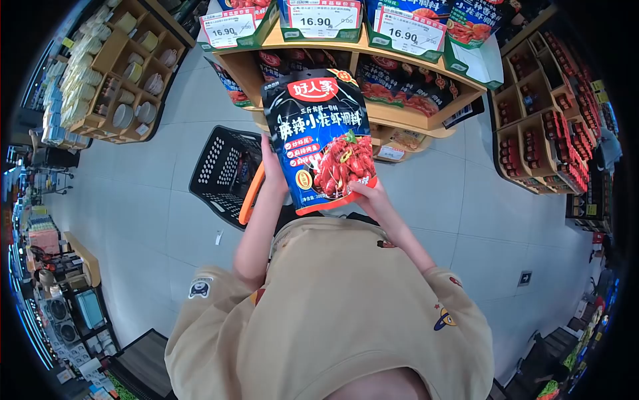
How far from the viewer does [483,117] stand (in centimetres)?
128.7

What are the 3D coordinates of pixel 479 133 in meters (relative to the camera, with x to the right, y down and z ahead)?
(1.492, -0.677, 1.330)

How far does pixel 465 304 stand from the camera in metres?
0.208

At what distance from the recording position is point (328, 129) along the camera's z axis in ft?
1.049

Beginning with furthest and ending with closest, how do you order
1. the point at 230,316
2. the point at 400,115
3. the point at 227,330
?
the point at 400,115, the point at 230,316, the point at 227,330

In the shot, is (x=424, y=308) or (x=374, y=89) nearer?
(x=424, y=308)

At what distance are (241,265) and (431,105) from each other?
78.1 centimetres

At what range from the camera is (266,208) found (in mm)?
375

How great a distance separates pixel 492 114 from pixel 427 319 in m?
2.178

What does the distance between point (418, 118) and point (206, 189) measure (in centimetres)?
115.1

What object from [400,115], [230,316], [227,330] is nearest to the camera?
[227,330]

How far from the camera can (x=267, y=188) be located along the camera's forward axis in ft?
1.230

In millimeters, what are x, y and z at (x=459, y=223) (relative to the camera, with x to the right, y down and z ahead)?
(1191, 125, 1396)

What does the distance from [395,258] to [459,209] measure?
4.970 feet

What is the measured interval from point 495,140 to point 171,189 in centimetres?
307.2

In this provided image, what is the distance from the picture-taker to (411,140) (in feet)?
3.067

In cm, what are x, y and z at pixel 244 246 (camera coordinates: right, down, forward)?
(-13.8, 7.3, 36.8)

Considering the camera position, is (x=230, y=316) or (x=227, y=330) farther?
(x=230, y=316)

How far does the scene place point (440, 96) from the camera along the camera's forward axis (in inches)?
20.38

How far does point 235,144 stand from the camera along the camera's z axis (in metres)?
1.156

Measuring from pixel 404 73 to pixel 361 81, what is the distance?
0.182 m

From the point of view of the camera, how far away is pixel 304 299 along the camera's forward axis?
0.689ft
